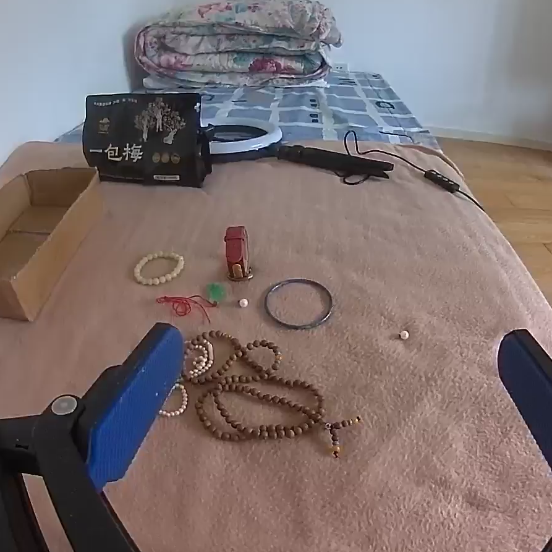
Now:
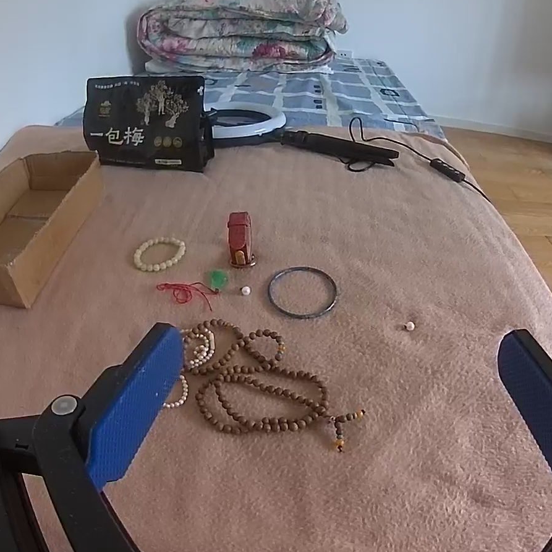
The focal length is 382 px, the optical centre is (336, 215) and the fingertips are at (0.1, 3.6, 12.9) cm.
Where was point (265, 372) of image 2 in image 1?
[263, 381]
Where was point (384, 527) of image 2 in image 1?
[379, 531]
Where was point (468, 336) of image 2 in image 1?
[462, 343]
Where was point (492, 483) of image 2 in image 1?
[487, 486]
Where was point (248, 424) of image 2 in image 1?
[245, 431]
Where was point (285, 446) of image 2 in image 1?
[282, 453]
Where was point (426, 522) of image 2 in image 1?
[421, 526]
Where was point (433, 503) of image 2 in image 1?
[428, 507]
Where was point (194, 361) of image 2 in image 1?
[193, 371]
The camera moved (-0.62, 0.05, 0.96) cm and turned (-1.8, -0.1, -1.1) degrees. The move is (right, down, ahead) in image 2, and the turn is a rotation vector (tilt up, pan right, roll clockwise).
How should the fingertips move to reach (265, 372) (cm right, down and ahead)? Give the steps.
Same point in image 1: (263, 381)
Lens distortion: too large to triangulate
Estimated depth ≈ 29.7 cm
Right of the camera ≈ -5.9 cm
Down from the camera ≈ 13.2 cm
Offset = (right, down, depth) − fingertips = (-5.9, 13.2, 29.7) − (0.1, 3.6, 12.9) = (-6.0, 9.6, 16.8) cm
Is that point where the fingertips would close? no
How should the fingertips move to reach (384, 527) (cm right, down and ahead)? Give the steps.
Same point in image 1: (379, 531)
Lens distortion: too large to triangulate
Estimated depth ≈ 19.2 cm
Right of the camera ≈ 3.2 cm
Down from the camera ≈ 21.2 cm
Offset = (right, down, depth) − fingertips = (3.2, 21.2, 19.2) − (0.1, 3.6, 12.9) = (3.1, 17.6, 6.3) cm
Is that point where the fingertips would close? no
